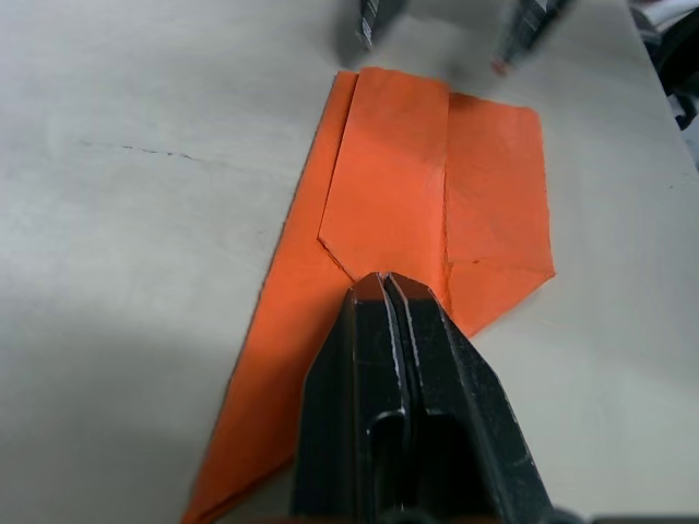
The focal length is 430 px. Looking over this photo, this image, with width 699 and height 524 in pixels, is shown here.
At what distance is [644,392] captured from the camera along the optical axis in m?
0.10

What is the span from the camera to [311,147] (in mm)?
128

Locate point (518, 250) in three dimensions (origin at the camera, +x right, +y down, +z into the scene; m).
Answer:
(0.046, -0.003, 0.116)

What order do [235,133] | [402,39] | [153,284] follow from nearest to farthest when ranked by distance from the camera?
[153,284]
[235,133]
[402,39]

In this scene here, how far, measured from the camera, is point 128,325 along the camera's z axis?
0.09 meters

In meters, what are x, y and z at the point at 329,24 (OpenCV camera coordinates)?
(-0.008, -0.091, 0.164)

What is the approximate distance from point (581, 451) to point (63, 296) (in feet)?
0.38

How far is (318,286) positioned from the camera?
0.335 feet

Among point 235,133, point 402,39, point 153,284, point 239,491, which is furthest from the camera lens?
point 402,39

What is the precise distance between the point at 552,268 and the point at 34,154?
142 mm

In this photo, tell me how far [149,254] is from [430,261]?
0.07m

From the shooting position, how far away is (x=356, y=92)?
14.3 centimetres

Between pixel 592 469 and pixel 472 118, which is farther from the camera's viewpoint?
pixel 472 118

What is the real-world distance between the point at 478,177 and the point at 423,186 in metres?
0.02

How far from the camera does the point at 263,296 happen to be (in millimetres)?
99

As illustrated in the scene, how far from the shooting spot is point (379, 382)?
61 millimetres

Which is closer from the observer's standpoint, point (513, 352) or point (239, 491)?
point (239, 491)

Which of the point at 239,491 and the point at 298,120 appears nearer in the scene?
the point at 239,491

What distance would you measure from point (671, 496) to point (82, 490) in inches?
4.43

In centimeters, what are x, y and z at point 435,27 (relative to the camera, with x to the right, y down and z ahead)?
(3.5, -9.6, 17.6)

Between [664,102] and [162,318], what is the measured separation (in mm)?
204

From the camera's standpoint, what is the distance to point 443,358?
0.213ft

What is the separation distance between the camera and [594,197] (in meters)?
0.13
